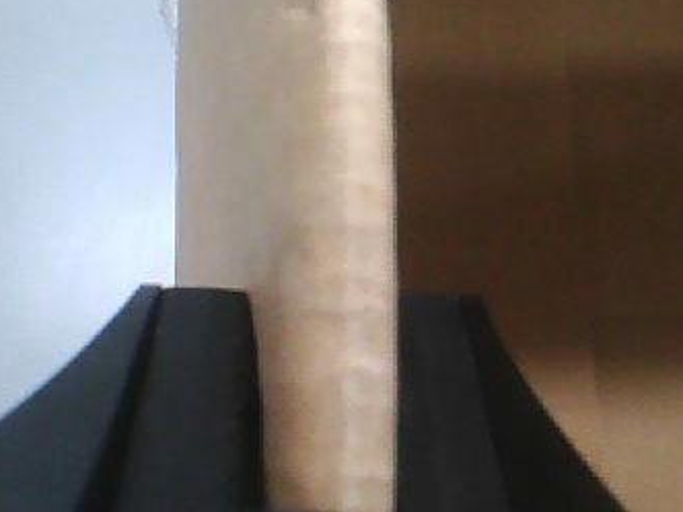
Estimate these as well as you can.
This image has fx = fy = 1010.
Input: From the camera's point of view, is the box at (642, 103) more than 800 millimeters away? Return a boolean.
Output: False
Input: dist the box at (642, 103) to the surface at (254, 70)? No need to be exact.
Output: Approx. 279 millimeters.
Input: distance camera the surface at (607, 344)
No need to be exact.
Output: Approx. 348 millimeters.
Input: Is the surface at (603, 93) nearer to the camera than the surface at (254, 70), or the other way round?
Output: The surface at (254, 70).
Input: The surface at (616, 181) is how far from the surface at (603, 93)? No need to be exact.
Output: Approx. 33 millimeters.
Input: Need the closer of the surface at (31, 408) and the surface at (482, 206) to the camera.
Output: The surface at (31, 408).
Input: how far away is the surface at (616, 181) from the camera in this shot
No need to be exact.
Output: Approx. 360 millimeters.
